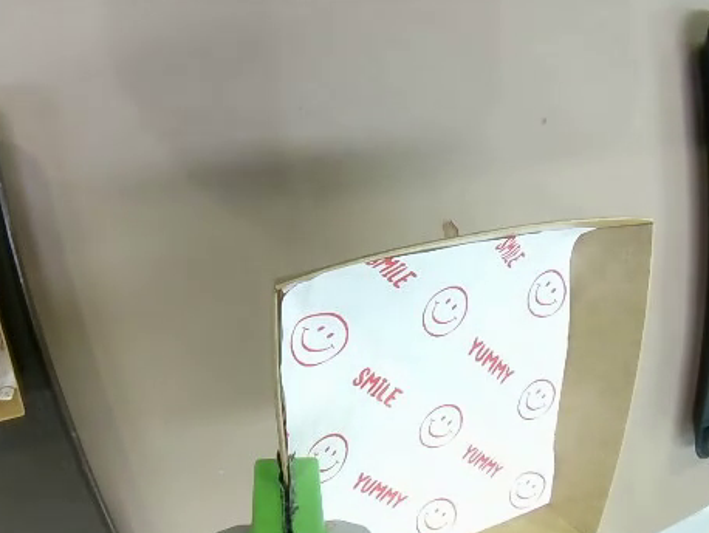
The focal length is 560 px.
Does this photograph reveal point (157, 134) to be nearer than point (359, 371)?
No

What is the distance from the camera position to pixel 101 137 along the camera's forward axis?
0.291 meters

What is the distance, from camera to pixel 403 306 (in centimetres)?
16.0

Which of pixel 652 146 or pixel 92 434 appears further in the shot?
pixel 652 146

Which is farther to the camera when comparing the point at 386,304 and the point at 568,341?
the point at 568,341

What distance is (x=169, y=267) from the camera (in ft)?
1.041

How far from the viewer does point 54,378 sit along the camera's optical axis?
0.298m

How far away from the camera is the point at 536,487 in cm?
21.3

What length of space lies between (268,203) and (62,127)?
129 millimetres

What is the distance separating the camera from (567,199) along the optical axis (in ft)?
1.227

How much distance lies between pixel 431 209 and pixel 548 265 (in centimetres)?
16.8

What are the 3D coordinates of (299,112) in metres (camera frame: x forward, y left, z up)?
(0.317, 0.031, 0.090)

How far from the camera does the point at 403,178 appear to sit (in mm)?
342

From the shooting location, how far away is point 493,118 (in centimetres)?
34.8

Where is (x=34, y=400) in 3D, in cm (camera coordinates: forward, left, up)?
(30.5, 20.0, -8.2)

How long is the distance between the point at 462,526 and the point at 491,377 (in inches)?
2.64

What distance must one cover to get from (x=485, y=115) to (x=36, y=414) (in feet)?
1.134
